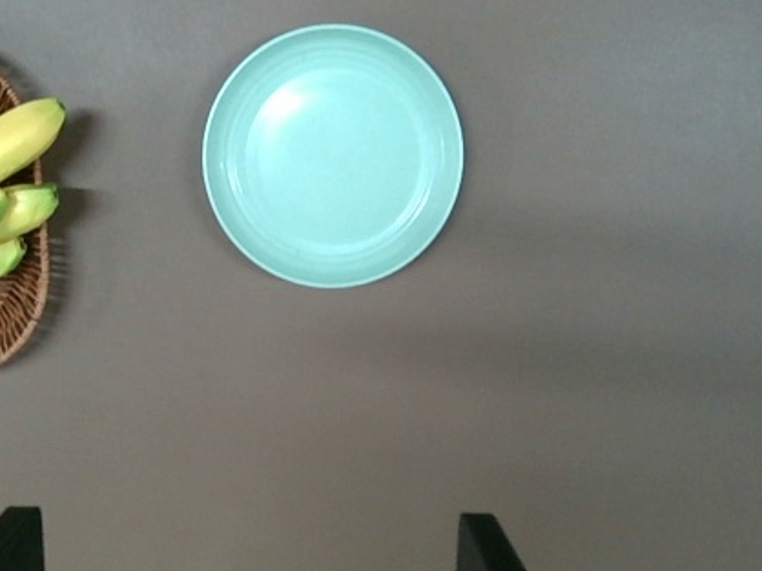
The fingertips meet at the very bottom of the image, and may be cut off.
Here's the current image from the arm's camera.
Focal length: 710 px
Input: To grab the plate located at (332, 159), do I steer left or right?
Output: right
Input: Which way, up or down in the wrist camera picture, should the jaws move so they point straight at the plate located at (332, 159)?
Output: up
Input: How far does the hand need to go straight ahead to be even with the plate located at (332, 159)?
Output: about 407 mm
